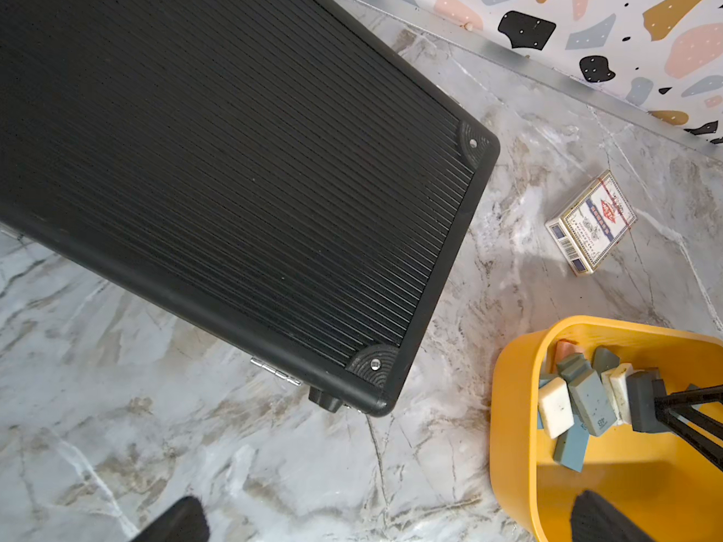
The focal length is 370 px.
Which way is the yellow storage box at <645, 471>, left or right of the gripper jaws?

Right

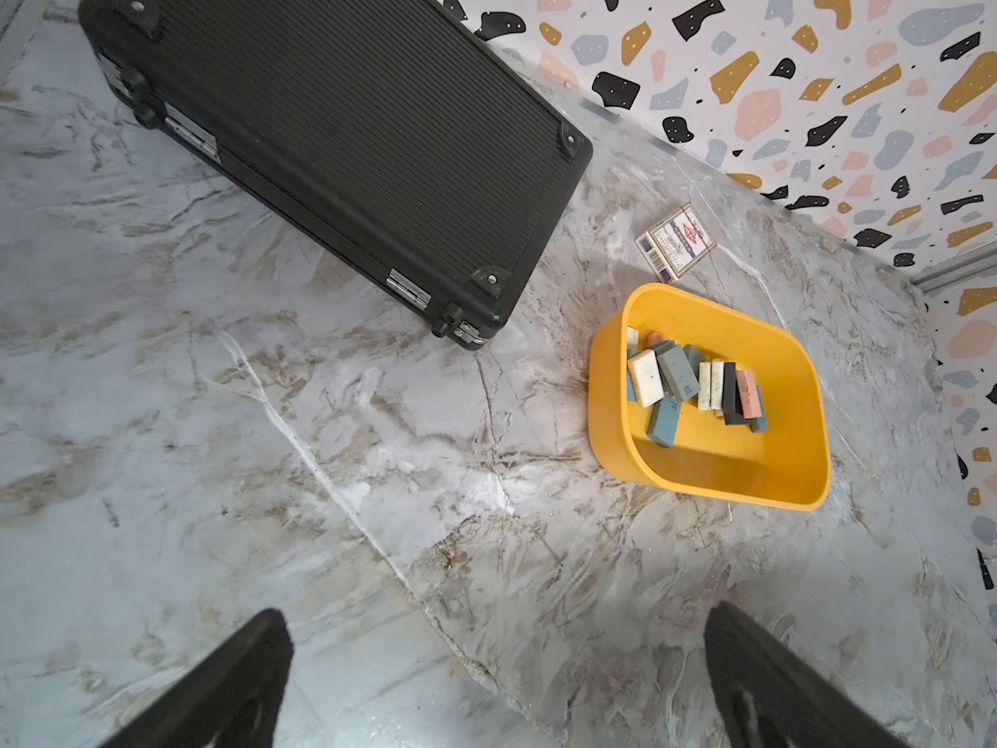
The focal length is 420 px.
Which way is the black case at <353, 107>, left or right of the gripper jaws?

Left

